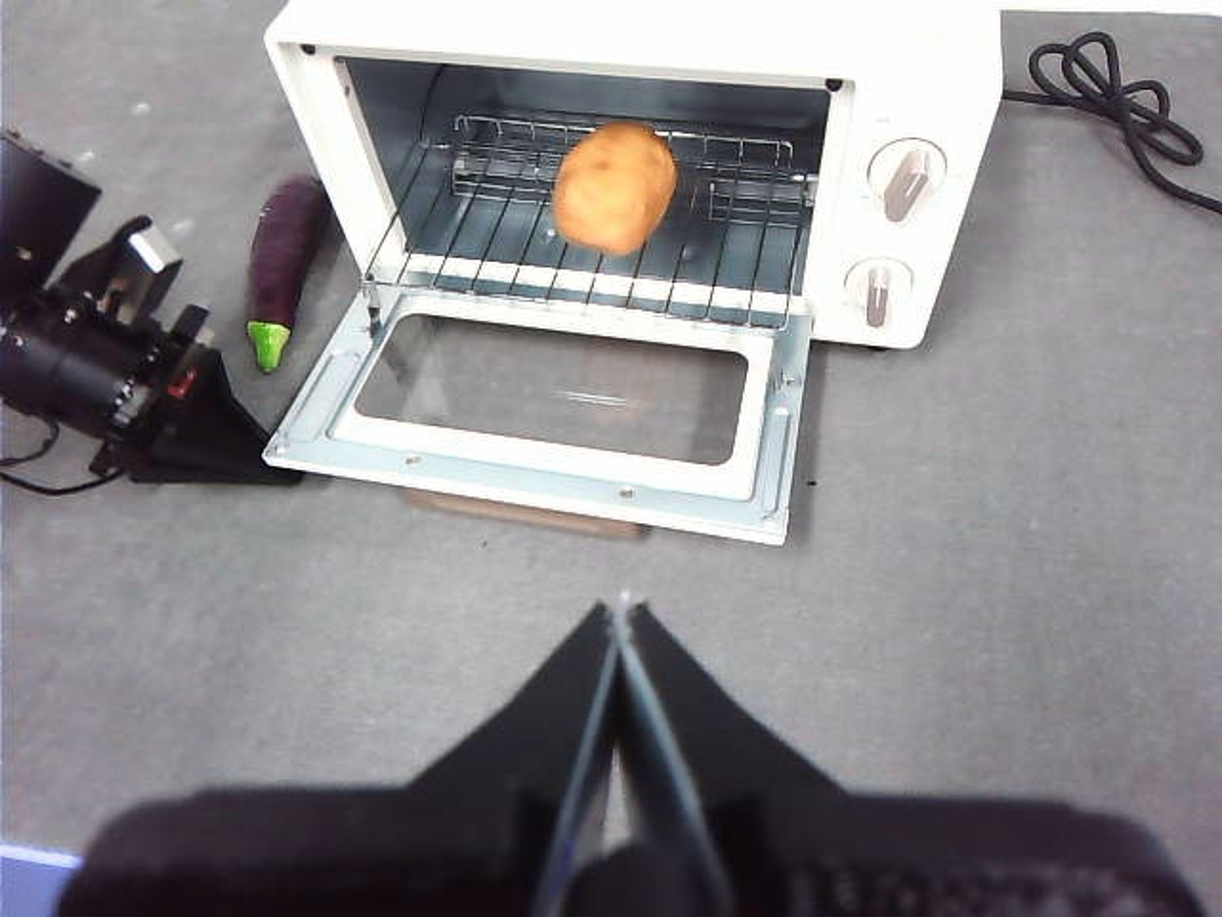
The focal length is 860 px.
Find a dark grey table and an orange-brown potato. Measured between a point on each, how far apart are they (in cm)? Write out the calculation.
Dark grey table: at (993, 575), depth ≈ 46.7 cm
Orange-brown potato: at (615, 186), depth ≈ 46.4 cm
Offset across the image ≈ 29.3 cm
Depth offset = 46.7 - 46.4 = 0.3 cm
Straight-line distance = √(offset across the image² + depth offset²) = √(29.3² + 0.3²) = 29.3 cm
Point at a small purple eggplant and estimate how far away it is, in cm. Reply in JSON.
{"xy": [289, 258], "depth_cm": 60.0}
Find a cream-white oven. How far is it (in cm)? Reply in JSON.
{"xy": [631, 39], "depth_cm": 41.4}
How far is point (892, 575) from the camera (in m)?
0.471
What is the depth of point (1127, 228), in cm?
61.4
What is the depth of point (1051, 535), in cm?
48.0
